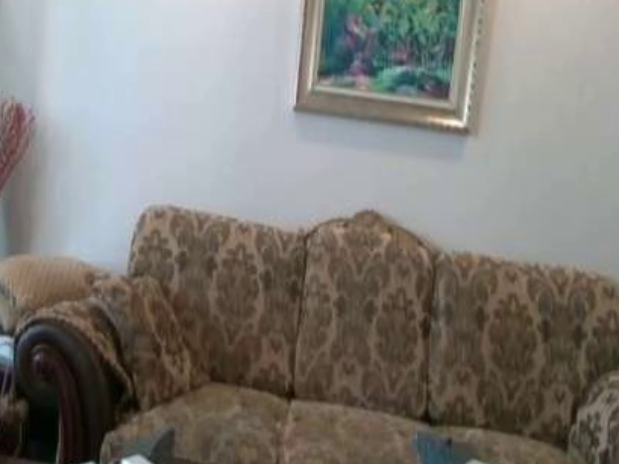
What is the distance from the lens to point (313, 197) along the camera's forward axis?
234.9 centimetres

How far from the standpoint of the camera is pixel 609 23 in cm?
233.4

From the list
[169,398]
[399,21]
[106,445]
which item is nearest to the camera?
[106,445]

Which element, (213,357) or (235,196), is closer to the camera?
(213,357)

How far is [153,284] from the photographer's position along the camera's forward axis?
1.891 m

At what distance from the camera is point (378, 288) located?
2.051 metres

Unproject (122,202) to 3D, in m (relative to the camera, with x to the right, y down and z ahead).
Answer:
(-0.914, -0.111, 2.349)

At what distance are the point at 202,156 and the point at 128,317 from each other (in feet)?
2.937

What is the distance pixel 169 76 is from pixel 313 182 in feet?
2.579

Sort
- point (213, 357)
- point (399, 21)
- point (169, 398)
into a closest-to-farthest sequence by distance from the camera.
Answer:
point (169, 398) → point (213, 357) → point (399, 21)

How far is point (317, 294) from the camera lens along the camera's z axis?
2047 millimetres

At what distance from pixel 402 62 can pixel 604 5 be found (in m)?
0.878

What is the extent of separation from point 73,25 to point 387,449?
205.3cm

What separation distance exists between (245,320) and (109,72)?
1.160 meters

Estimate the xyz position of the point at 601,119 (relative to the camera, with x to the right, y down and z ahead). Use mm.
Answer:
(1282, -368, 2330)

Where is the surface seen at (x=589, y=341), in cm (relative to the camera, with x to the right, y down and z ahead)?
(107.9, 32.3, 199.1)

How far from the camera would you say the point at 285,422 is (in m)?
1.697

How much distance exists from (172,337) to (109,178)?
90.9 cm

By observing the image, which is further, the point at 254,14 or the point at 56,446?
the point at 254,14

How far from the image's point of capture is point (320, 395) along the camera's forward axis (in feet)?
6.437

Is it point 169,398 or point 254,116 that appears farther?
point 254,116

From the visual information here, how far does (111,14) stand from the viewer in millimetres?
2357

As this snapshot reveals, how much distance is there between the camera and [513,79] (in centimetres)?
234.1
